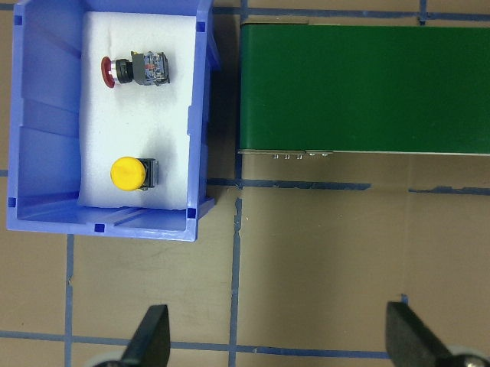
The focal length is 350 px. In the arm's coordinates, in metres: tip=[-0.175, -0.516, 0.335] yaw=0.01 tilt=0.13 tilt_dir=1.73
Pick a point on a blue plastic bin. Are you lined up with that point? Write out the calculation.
Blue plastic bin: at (44, 168)
Where the gripper would land: (262, 228)
Error right in the picture ≈ -0.251 m
Error up in the picture ≈ 0.084 m
Picture right, in the arm's axes = (cos(yaw), sin(yaw)) = (cos(0.01), sin(0.01)) = (1.000, 0.010)
Picture up, in the arm's axes = (-sin(yaw), cos(yaw)) = (-0.010, 1.000)
Move = error right × picture right + error up × picture up = -0.251 × (1.000, 0.010) + 0.084 × (-0.010, 1.000) = (-0.252, 0.081) m
New position = tip + move = (-0.175, -0.516) + (-0.252, 0.081) = (-0.427, -0.435) m
Distance to move = √((-0.252)² + 0.081²) = 0.265 m
Lined up (within 0.02 m)? 0.265 ≥ 0.02, so no
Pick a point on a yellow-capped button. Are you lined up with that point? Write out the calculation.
Yellow-capped button: at (128, 172)
Where the gripper would land: (262, 228)
Error right in the picture ≈ -0.148 m
Error up in the picture ≈ 0.076 m
Picture right, in the arm's axes = (cos(yaw), sin(yaw)) = (cos(0.01), sin(0.01)) = (1.000, 0.010)
Picture up, in the arm's axes = (-sin(yaw), cos(yaw)) = (-0.010, 1.000)
Move = error right × picture right + error up × picture up = -0.148 × (1.000, 0.010) + 0.076 × (-0.010, 1.000) = (-0.149, 0.075) m
New position = tip + move = (-0.175, -0.516) + (-0.149, 0.075) = (-0.324, -0.441) m
Distance to move = √((-0.149)² + 0.075²) = 0.167 m
Lined up (within 0.02 m)? 0.167 ≥ 0.02, so no
